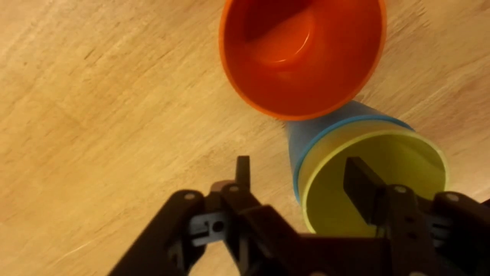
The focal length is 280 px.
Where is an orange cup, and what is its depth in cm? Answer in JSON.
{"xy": [301, 45], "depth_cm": 20.6}
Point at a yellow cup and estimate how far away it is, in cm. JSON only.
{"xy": [407, 170], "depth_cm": 17.9}
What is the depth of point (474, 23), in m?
0.210
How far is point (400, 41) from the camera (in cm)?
21.3
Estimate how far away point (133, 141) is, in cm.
23.9
